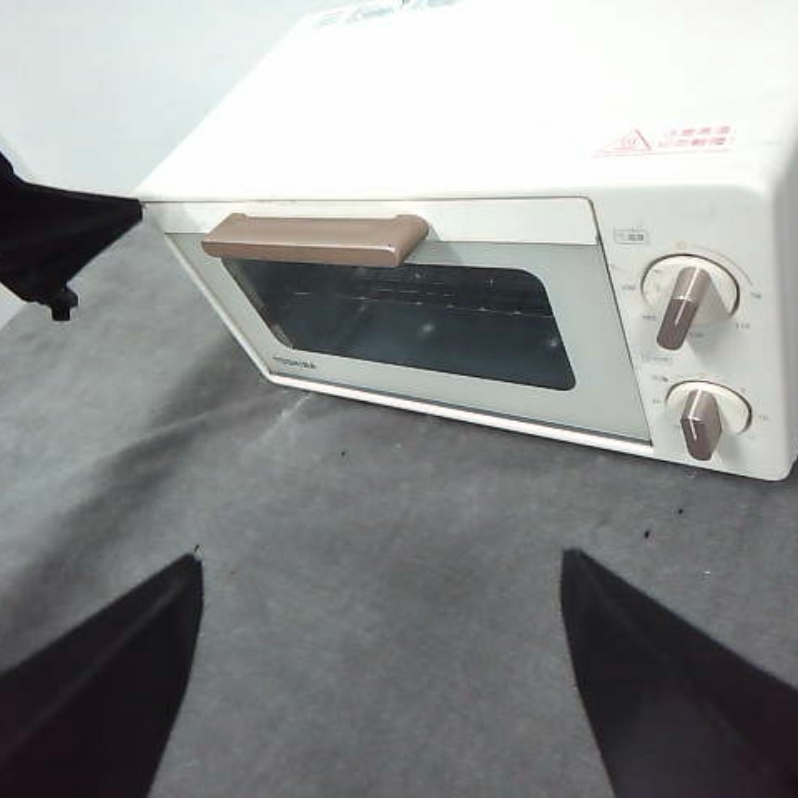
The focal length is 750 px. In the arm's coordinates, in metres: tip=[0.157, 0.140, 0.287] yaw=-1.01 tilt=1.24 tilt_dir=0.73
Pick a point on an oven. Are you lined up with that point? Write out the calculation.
Oven: pixel (497, 132)
Going straight down, the gripper lands: below the image
Error right in the image: about 0.032 m
Error up in the image: about 0.255 m
Image right, in the arm's axes = (cos(yaw), sin(yaw)) = (cos(-1.01), sin(-1.01)) = (0.532, -0.847)
Image up, in the arm's axes = (-sin(yaw), cos(yaw)) = (0.847, 0.532)
Move = error right * image right + error up * image up = 0.032 * (0.532, -0.847) + 0.255 * (0.847, 0.532) = (0.233, 0.109) m
New position = tip + move = (0.157, 0.140) + (0.233, 0.109) = (0.390, 0.249) m
Length of the move = sqrt(0.233^2 + 0.109^2) = 0.257 m
Lined up (within 0.02 m)? 0.257 >= 0.02, so no
